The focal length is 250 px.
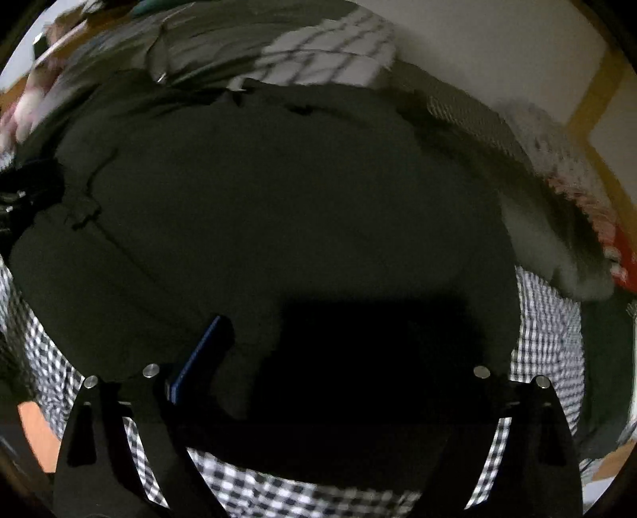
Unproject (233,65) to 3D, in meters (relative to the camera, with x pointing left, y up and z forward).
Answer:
(0.131, 0.306, 0.282)

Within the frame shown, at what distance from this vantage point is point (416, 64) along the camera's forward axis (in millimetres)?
693

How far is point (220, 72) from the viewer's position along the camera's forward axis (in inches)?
11.35

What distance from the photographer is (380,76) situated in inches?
12.36

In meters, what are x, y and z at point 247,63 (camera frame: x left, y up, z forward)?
(0.107, 0.304, 0.282)

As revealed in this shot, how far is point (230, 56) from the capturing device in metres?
0.274

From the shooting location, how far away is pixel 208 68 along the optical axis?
0.914 feet

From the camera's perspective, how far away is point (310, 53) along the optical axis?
276 millimetres

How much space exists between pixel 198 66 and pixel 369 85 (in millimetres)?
287

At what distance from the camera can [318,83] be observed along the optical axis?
299mm

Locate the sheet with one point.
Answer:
(279, 494)

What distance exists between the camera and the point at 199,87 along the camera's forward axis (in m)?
0.299
